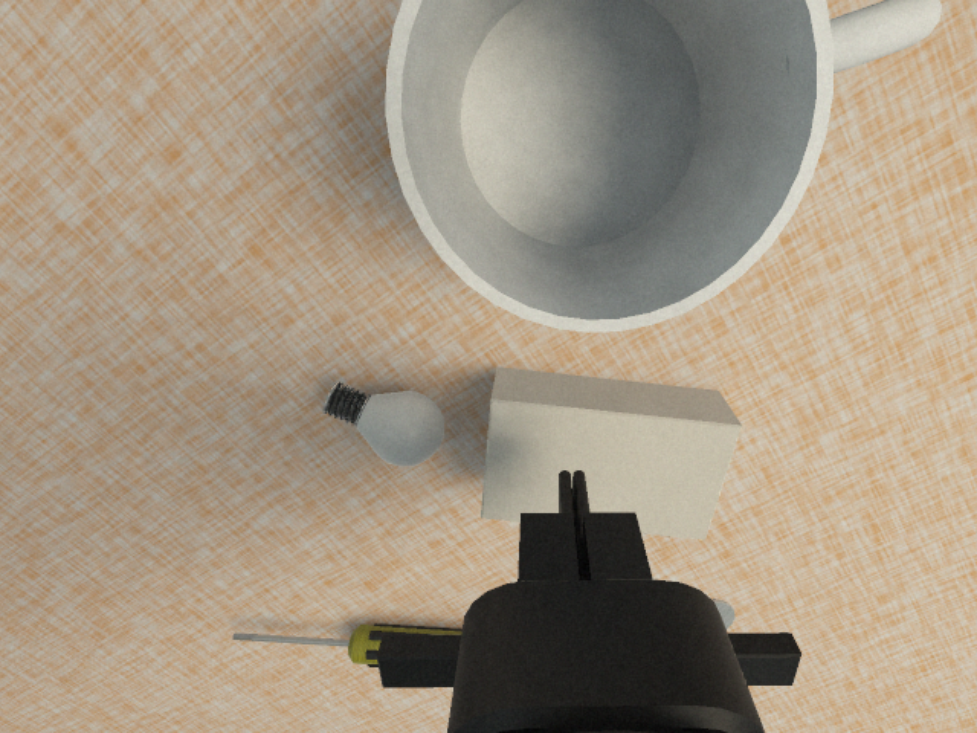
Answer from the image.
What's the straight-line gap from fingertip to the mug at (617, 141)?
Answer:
About 0.117 meters.
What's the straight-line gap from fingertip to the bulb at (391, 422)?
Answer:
About 0.073 meters.
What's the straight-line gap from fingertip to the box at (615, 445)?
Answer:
About 0.035 meters.
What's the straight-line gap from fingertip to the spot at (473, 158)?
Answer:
About 0.116 meters.
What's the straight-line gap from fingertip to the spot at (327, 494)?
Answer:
About 0.132 meters.
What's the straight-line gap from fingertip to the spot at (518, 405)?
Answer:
About 0.038 meters.
